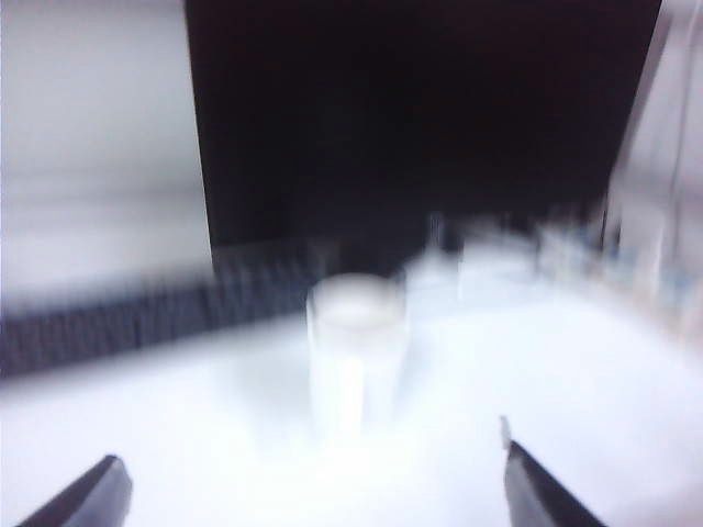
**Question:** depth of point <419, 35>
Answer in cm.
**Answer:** 48.8

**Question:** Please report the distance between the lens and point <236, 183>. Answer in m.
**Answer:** 0.501

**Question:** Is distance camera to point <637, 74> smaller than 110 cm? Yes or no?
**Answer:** yes

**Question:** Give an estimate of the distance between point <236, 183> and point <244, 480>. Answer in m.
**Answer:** 0.275

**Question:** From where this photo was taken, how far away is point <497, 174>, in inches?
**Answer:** 24.2

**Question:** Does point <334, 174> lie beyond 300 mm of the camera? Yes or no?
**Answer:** yes

